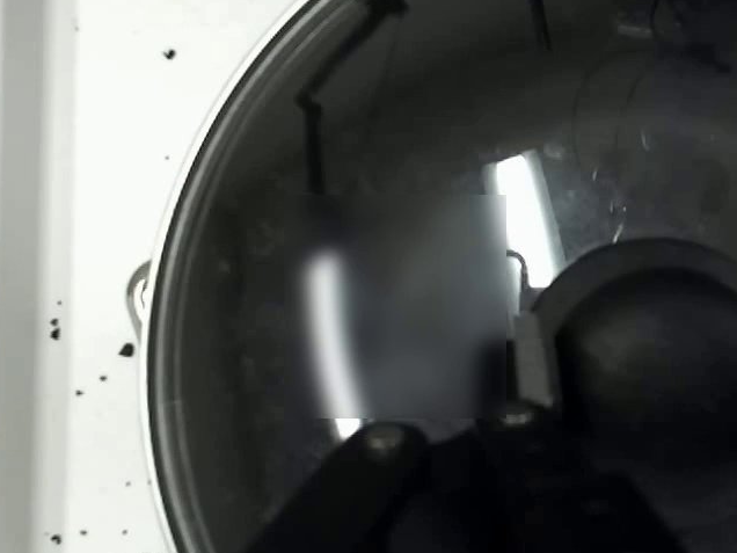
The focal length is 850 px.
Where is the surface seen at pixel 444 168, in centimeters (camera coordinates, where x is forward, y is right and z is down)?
(21.4, 1.9, -2.7)

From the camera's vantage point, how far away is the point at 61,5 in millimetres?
360

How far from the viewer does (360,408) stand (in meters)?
0.21

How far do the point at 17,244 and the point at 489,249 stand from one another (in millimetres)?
217

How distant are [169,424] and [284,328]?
36 mm

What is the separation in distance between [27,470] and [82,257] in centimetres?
8.4

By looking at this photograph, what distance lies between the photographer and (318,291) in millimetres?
219

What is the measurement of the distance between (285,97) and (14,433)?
20.0 centimetres

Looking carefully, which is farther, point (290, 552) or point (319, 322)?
point (319, 322)

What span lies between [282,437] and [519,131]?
9.8 cm

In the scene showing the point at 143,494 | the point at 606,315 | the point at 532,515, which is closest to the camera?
the point at 532,515

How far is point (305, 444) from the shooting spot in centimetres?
21.9

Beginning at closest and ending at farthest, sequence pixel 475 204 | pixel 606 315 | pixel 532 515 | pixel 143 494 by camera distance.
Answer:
pixel 532 515
pixel 606 315
pixel 475 204
pixel 143 494

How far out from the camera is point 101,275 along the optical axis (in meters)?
0.35

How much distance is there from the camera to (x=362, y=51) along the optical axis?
219mm

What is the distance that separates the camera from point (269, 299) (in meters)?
0.22

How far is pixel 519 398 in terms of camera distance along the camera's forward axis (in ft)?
0.43

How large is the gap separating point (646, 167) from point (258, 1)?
0.644 feet

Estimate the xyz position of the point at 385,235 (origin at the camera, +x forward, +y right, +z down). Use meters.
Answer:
(0.215, 0.005, -0.010)

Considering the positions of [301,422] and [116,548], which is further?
[116,548]

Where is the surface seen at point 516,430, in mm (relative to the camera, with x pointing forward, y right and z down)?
(120, 21, 22)

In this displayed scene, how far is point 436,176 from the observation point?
214 mm

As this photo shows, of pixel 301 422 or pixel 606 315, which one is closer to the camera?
pixel 606 315
